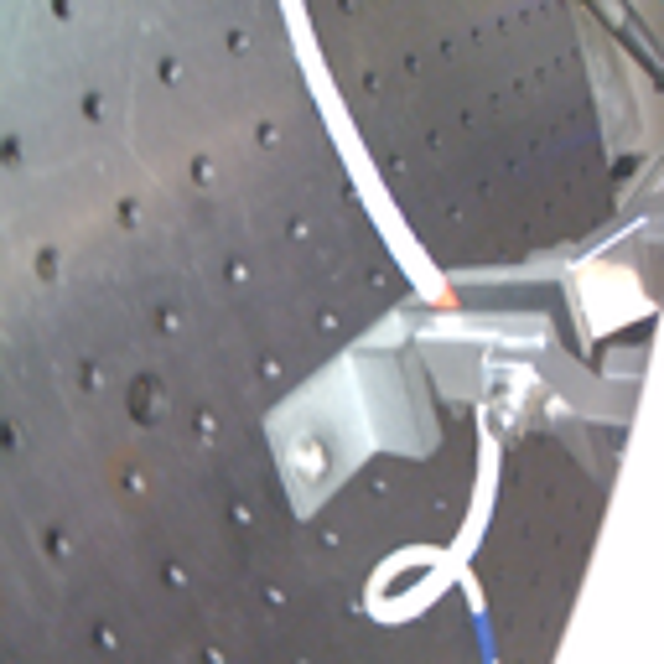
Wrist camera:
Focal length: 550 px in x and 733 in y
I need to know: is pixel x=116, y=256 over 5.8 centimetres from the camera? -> Yes
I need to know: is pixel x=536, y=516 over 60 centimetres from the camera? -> No
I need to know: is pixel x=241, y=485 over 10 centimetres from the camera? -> Yes
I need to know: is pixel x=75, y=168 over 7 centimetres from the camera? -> Yes
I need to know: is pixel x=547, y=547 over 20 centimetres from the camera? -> Yes
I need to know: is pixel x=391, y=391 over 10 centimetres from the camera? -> Yes
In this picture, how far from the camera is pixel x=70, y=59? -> 13.0 centimetres
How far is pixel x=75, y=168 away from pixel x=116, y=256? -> 2.1 centimetres
